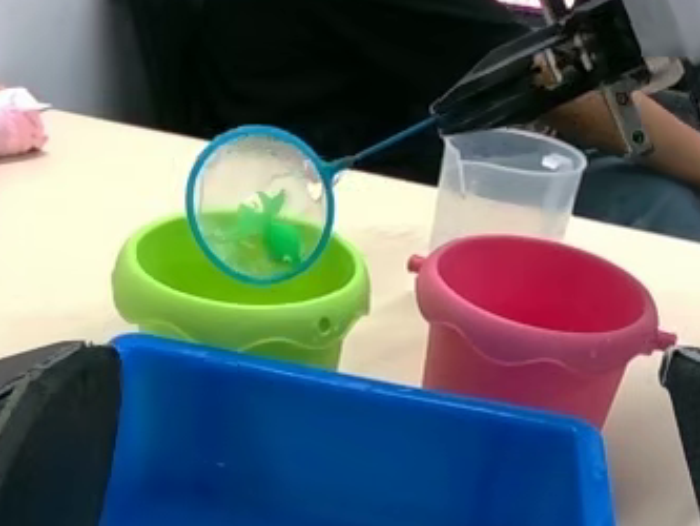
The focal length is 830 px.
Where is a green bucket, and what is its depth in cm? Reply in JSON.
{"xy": [173, 293], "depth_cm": 34.8}
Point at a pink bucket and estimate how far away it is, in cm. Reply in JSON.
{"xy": [532, 295], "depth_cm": 43.6}
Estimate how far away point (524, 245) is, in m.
0.424
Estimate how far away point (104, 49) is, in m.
1.054
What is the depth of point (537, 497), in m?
0.317
